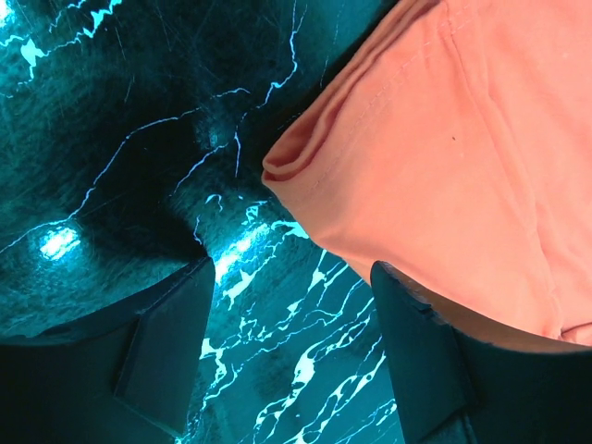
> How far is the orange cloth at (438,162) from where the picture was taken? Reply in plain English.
The estimated depth of the orange cloth from the camera is 18.6 centimeters.
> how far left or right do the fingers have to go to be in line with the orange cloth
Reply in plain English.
The lateral offset of the orange cloth from the gripper fingertips is 7.5 centimeters right.
